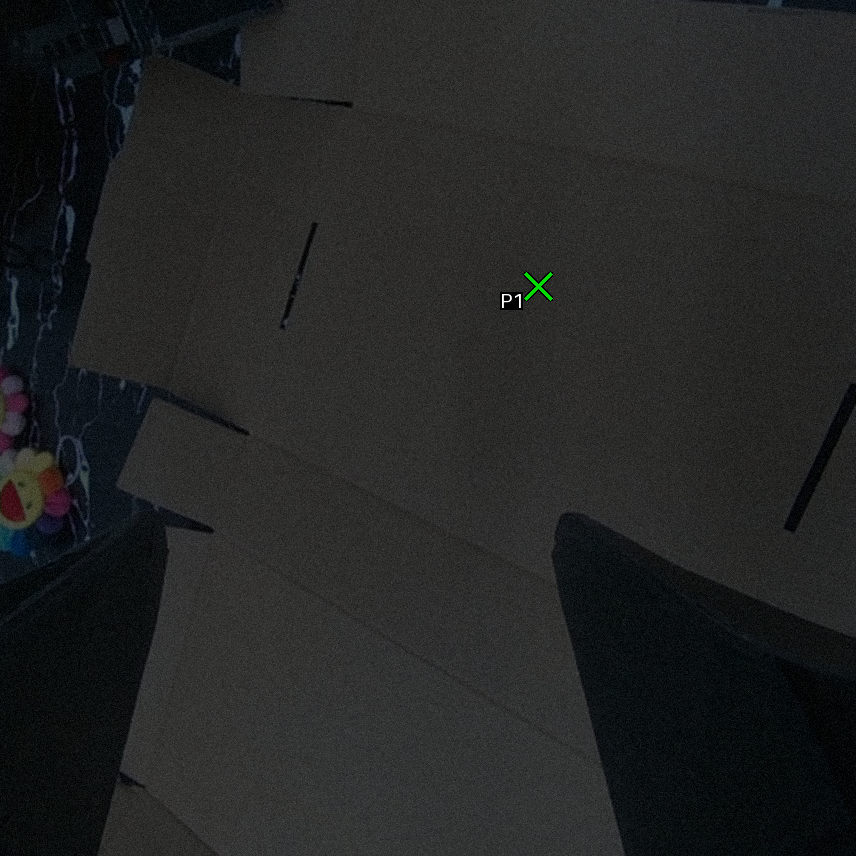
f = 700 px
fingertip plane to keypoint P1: 16.9 centimeters
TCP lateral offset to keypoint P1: right by 7.9 centimeters
